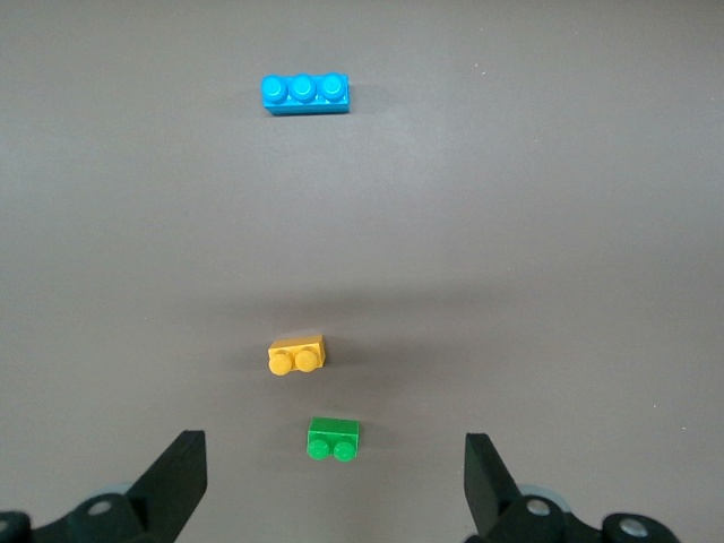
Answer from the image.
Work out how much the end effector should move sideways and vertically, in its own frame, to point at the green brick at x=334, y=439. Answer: left 3 centimeters, down 17 centimeters
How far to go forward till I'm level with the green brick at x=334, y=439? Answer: 36 centimeters
